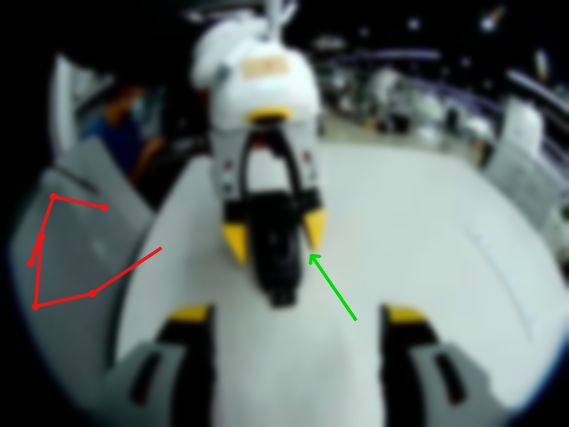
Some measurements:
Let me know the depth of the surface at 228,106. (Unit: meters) The depth of the surface at 228,106 is 0.085 m.
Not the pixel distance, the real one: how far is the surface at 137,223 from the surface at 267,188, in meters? The 3D distance between the surface at 137,223 and the surface at 267,188 comes to 0.254 m.
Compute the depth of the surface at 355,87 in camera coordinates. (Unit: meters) The photo places the surface at 355,87 at a depth of 4.432 m.
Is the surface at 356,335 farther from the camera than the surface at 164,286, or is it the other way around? Of the surface at 356,335 and the surface at 164,286, the camera is farther from the surface at 164,286.
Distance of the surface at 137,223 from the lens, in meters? The estimated depth of the surface at 137,223 from the camera is 0.253 m.
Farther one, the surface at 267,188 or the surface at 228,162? Comparing the surface at 267,188 with the surface at 228,162, the object at greater depth is the surface at 267,188.
